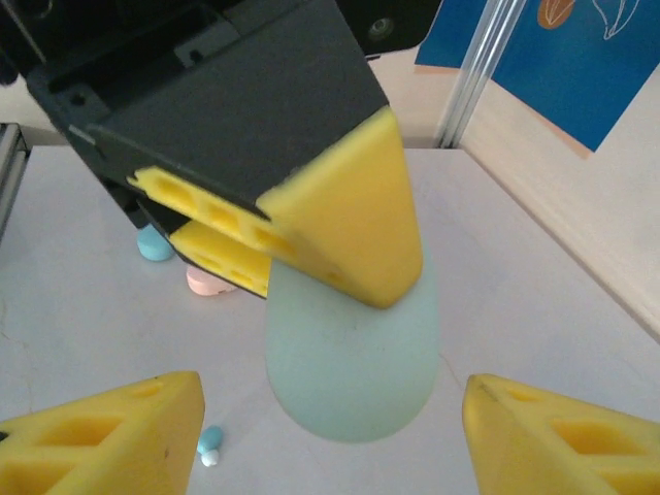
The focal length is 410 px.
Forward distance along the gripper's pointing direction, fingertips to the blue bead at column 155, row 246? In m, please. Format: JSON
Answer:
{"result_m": 0.300}
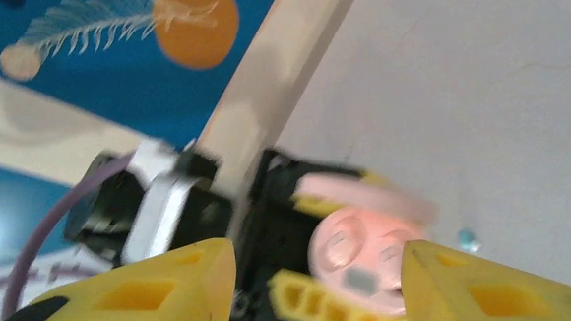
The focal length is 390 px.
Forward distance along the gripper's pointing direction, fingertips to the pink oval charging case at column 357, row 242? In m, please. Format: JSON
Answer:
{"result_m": 0.062}
